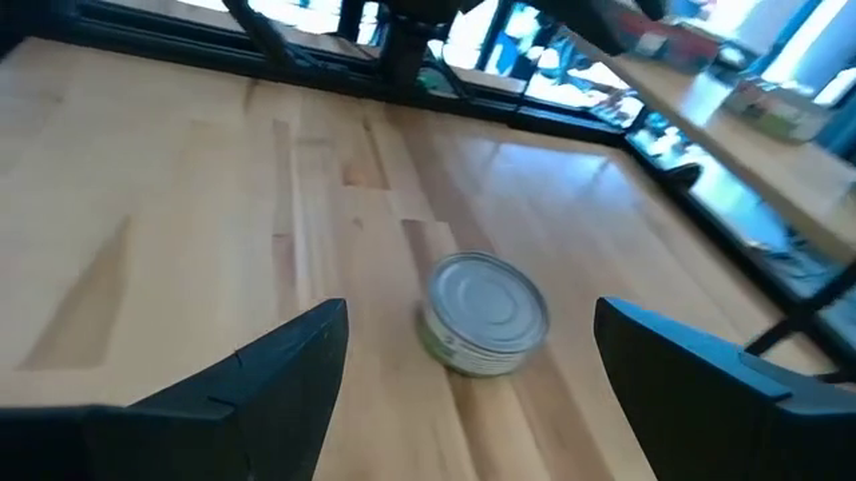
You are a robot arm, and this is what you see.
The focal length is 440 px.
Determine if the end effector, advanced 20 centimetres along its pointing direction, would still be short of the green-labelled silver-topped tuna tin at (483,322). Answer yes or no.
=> no
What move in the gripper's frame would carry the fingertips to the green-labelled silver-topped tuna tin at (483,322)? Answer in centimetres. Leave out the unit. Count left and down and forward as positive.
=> -1.8, 8.7, 14.0
